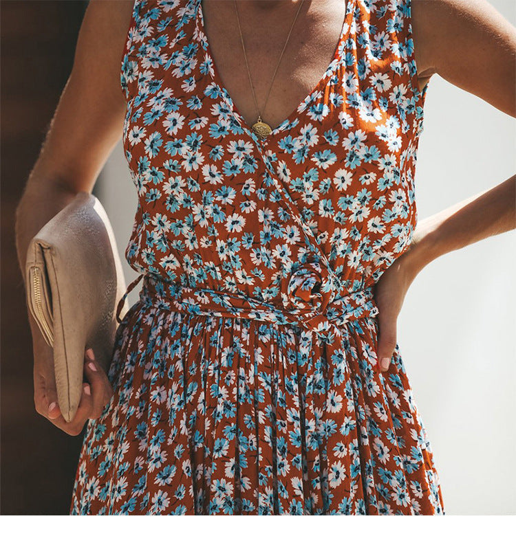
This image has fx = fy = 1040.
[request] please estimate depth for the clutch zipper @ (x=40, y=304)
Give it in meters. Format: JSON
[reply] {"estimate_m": 1.124}
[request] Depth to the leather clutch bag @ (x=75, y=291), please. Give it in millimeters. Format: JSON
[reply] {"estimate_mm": 1154}
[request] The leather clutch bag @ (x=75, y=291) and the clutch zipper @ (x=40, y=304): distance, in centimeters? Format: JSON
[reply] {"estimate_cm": 4.6}
